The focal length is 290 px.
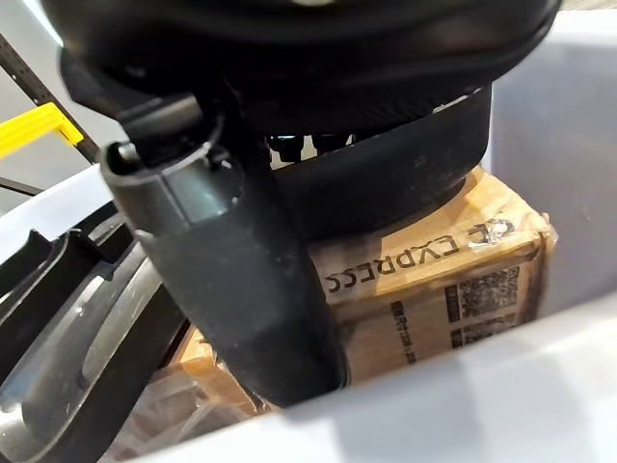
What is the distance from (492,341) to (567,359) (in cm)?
1.4

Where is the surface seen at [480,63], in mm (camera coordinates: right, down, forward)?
(30, -31, 50)

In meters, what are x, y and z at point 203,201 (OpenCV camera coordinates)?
(-0.020, -0.008, 0.057)

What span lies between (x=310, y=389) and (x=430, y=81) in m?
0.083

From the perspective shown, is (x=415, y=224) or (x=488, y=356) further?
(x=415, y=224)

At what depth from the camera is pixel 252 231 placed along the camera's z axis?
0.063 m

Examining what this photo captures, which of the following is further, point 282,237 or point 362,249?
point 362,249

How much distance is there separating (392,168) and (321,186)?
0.025 m

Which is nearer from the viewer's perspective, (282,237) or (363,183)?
(282,237)

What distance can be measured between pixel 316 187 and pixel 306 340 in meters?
0.050

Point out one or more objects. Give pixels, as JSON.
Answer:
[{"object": "cardboard", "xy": [434, 280]}]

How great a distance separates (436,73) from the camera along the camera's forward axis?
5.0 cm

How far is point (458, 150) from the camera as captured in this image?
9.9 cm

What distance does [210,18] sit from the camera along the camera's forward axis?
0.042 meters

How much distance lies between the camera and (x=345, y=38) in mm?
43

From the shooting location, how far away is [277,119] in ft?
0.203

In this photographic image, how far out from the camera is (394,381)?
0.070m

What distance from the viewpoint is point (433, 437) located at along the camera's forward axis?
0.197 feet
